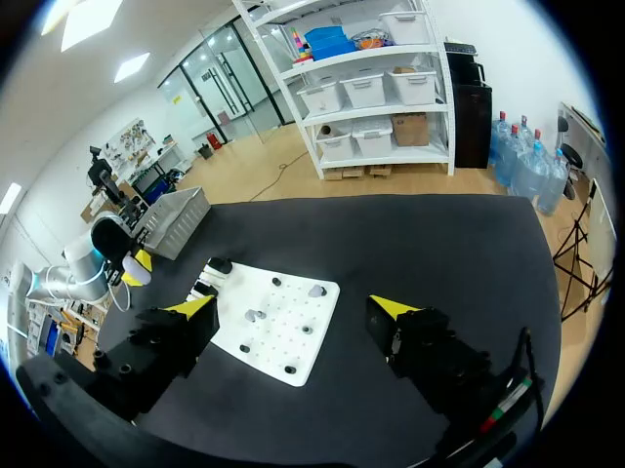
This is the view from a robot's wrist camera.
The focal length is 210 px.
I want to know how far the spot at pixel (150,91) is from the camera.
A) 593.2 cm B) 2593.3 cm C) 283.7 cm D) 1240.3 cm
C
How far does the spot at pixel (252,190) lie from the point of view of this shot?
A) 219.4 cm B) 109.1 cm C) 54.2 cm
A
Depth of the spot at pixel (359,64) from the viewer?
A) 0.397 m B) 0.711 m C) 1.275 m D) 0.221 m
C
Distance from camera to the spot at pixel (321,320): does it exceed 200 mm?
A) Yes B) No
A
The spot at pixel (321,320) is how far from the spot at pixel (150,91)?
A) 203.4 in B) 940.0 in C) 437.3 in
A
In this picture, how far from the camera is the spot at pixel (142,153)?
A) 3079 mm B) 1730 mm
A
